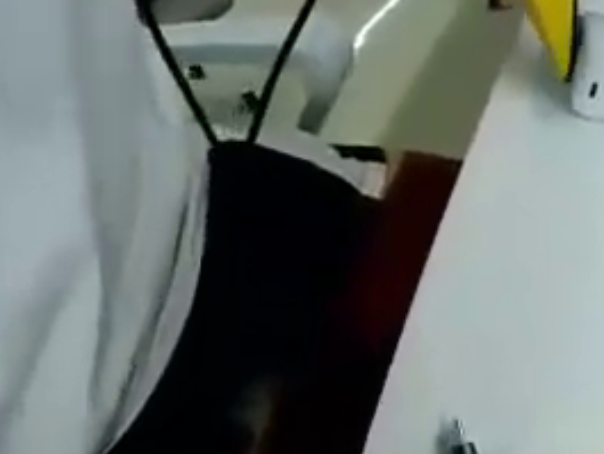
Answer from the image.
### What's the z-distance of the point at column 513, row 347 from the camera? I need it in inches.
about 5.3 in

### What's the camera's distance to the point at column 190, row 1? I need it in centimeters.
about 119.1 cm

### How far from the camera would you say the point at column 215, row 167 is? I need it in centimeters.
about 37.1 cm

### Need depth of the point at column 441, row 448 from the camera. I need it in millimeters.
about 120 mm

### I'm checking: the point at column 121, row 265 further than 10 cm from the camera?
yep

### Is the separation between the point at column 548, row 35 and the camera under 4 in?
nope

